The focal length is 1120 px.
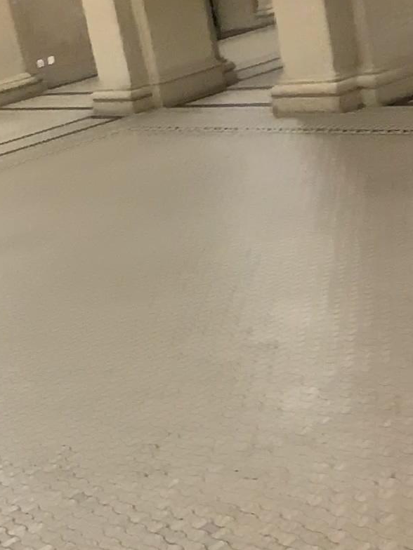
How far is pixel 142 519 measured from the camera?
276cm

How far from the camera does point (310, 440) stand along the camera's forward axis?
3.01 metres

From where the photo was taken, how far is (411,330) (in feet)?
11.9

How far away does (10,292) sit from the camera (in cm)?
491

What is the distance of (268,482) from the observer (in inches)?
111

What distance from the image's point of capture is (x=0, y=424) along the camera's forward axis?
3527 mm

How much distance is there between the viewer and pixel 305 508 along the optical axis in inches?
105

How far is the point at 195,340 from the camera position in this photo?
3.92m
